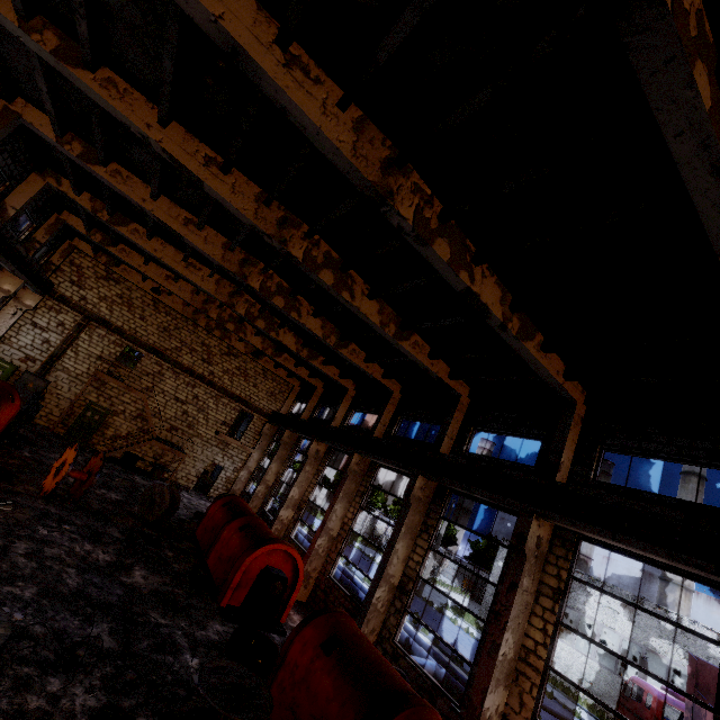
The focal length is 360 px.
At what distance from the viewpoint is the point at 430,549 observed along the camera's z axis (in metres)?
12.4

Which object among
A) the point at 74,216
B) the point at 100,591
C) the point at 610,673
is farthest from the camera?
the point at 610,673

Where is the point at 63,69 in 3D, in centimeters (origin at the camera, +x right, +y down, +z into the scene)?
(-682, -669, 828)

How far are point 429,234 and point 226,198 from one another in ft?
19.3

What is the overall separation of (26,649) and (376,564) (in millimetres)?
36201

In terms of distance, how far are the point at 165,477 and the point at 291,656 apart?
20578 mm

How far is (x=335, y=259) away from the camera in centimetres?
1173

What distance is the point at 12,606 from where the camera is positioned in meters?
7.12

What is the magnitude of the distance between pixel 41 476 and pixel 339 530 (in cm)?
1225

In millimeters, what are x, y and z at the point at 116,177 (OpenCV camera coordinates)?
(-8394, -6300, 12406)

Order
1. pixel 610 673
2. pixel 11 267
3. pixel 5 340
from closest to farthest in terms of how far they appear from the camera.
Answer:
pixel 11 267 < pixel 5 340 < pixel 610 673

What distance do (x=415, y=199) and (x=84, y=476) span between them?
14.8 meters

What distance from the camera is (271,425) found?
28.5 m

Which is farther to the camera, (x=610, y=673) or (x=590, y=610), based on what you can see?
(x=590, y=610)

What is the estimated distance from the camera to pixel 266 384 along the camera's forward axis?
28797mm

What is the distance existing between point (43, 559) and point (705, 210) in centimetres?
1500

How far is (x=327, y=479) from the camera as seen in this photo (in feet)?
216

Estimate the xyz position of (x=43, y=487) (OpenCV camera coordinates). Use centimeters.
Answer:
(-1117, 451, 1270)

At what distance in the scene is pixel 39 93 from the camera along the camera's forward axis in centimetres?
1059

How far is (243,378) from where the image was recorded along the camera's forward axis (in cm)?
2786

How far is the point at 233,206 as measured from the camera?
10.1 meters

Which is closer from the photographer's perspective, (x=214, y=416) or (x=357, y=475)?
(x=357, y=475)
